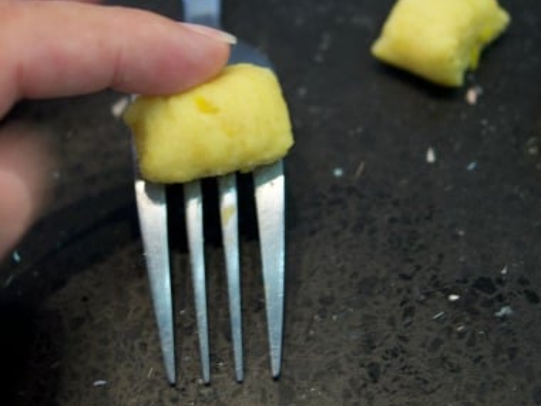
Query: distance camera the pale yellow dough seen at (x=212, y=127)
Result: From where the picture was taken, the pale yellow dough seen at (x=212, y=127) is about 20.5 cm away.
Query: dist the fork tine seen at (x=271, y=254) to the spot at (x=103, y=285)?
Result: Straight-line distance, the fork tine seen at (x=271, y=254) to the spot at (x=103, y=285): 2.9 cm.
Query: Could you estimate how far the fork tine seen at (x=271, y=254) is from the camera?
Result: Along the camera's viewing axis, the fork tine seen at (x=271, y=254) is 21.3 cm out.
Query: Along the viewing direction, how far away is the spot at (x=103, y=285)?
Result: The spot at (x=103, y=285) lies at roughly 22.1 cm from the camera.
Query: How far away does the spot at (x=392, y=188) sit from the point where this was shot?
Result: From where the picture was taken, the spot at (x=392, y=188) is about 22.8 cm away.
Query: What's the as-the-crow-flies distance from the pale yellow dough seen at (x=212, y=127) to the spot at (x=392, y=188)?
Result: In the real scene, the pale yellow dough seen at (x=212, y=127) and the spot at (x=392, y=188) are separated by 4.0 cm, point to point.
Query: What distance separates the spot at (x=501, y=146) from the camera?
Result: Relative to the camera, the spot at (x=501, y=146) sits at a depth of 23.2 cm.
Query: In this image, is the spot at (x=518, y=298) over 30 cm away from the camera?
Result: no
